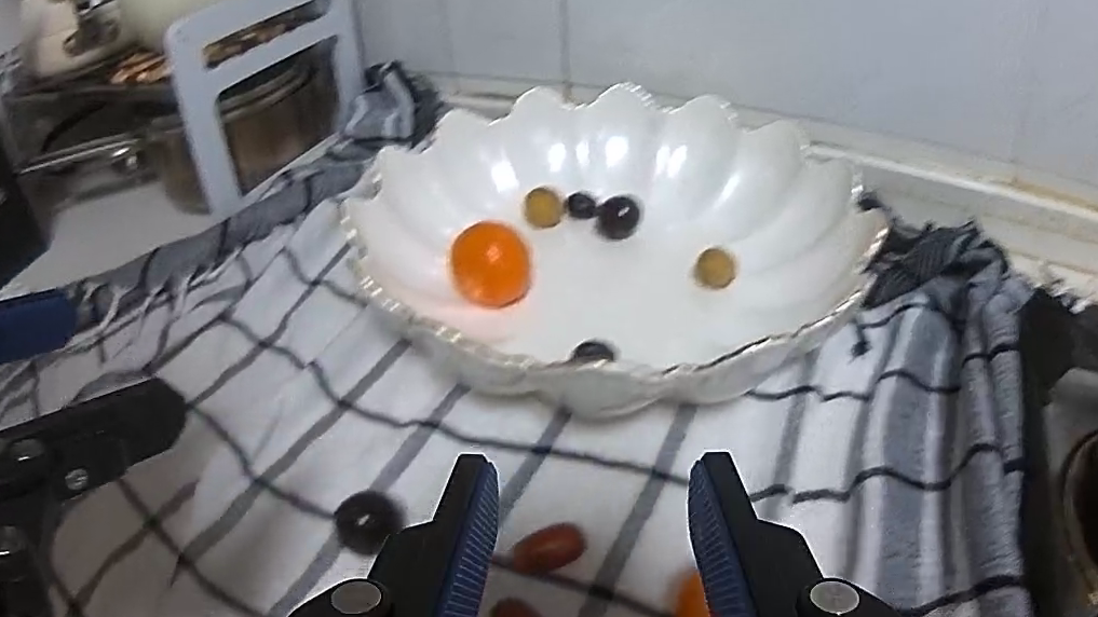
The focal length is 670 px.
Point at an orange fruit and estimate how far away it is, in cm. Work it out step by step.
Position in the image: (489, 258)
Endpoints: (484, 221), (496, 308)
Size in the image = sqrt((496 - 484)^2 + (308 - 221)^2) = 88 px
Physical size ≈ 4.6 cm
Depth = focal length * physical size / size in the image = 670 * 4.6 / 88 = 35.0 cm
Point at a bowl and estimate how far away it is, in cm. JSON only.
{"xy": [705, 180], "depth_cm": 43.7}
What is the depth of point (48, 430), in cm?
10.1
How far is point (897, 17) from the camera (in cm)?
37.5
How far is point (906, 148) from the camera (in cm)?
42.4
